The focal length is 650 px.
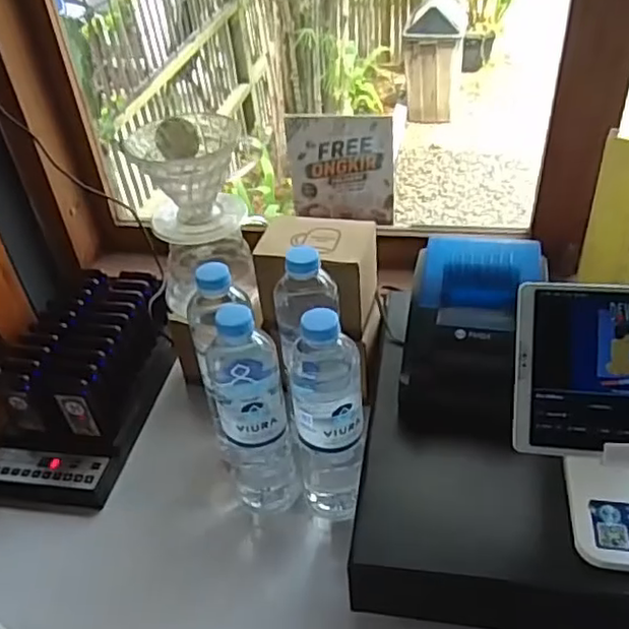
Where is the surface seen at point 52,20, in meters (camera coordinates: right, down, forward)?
(-0.316, -0.351, 0.795)

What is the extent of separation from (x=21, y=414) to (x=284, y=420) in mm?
317

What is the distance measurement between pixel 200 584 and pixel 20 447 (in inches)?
10.98

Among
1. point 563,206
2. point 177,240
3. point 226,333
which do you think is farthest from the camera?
point 563,206

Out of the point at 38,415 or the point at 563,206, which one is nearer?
the point at 38,415

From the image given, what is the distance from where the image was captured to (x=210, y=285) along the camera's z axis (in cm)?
58.4

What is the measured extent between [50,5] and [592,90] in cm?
63.0

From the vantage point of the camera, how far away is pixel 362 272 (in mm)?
653

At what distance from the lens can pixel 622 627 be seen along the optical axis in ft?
1.642

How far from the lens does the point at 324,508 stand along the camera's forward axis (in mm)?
641

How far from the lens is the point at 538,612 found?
0.521m

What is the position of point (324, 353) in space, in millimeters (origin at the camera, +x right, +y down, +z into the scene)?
(8, 32, 529)

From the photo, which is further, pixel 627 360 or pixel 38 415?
pixel 38 415

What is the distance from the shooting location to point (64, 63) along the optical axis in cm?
82.2

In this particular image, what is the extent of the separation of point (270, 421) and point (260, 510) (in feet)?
0.393

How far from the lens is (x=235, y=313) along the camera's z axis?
1.749 feet

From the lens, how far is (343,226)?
695 millimetres

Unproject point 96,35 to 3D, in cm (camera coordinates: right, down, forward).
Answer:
(-70.2, -89.1, 211.9)

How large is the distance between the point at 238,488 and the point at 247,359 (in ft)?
0.577

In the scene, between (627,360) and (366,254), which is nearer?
(627,360)

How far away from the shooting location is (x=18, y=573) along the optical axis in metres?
0.594

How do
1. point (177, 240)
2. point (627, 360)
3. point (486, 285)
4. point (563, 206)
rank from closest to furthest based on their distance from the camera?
point (627, 360) < point (486, 285) < point (177, 240) < point (563, 206)

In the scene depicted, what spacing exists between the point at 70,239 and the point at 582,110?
2.172ft
